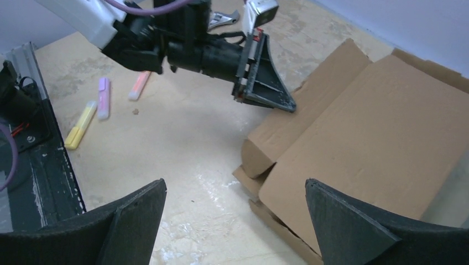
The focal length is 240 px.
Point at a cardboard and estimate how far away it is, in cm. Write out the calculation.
Location: (373, 138)
Opposite edges: (277, 232), (444, 68)
Size in the image = √((444 − 277)² + (232 − 68)²) = 234 px
Actual size ≈ 36.2 cm
Distance from the camera = focal length × actual size ÷ size in the image = 240 × 36.2 ÷ 234 = 37.1 cm
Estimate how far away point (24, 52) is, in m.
0.67
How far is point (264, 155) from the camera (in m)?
0.33
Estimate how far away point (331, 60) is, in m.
0.39
